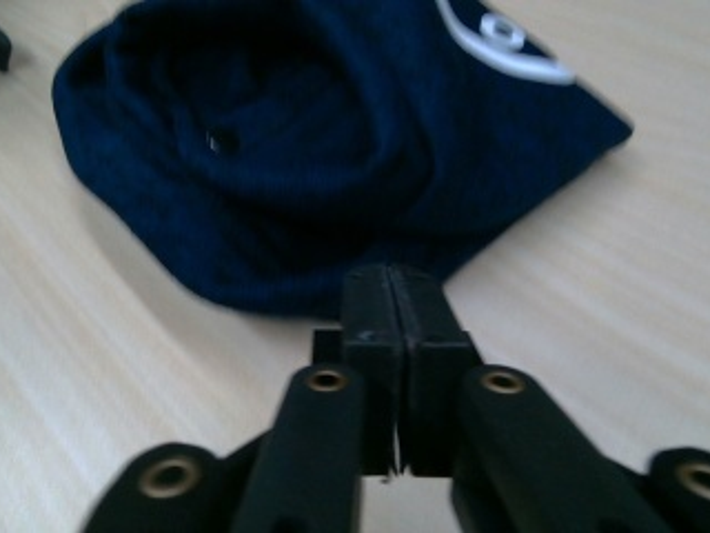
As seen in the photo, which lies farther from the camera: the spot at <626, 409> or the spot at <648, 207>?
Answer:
Of the spot at <626, 409> and the spot at <648, 207>, the one with the larger depth is the spot at <648, 207>.
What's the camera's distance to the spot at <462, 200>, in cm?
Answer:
The estimated depth of the spot at <462, 200> from the camera is 16.4cm.
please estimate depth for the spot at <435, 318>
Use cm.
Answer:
From the lens, the spot at <435, 318> is about 8.5cm away.
